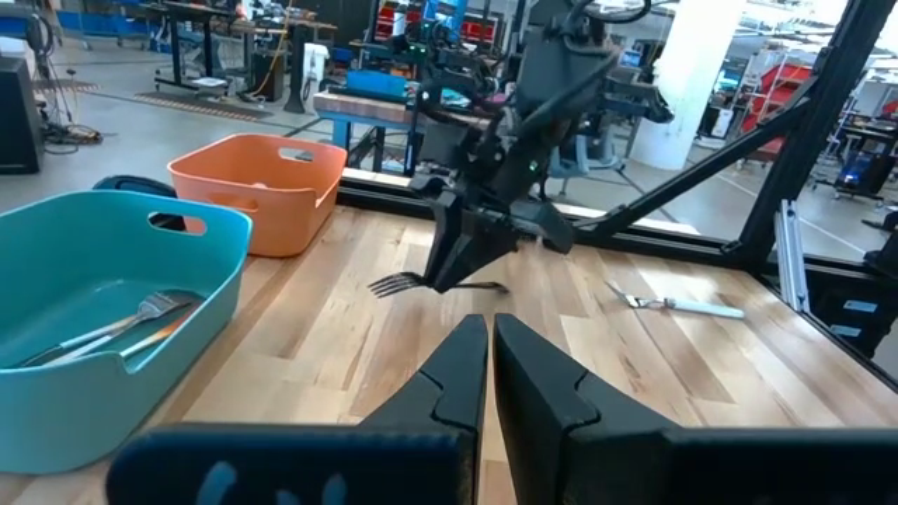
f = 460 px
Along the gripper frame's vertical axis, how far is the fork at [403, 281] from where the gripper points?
It's 12.7 cm down.

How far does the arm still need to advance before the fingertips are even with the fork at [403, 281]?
About 33.2 cm along the axis.

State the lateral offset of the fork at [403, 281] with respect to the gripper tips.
About 6.1 cm to the left, I think.

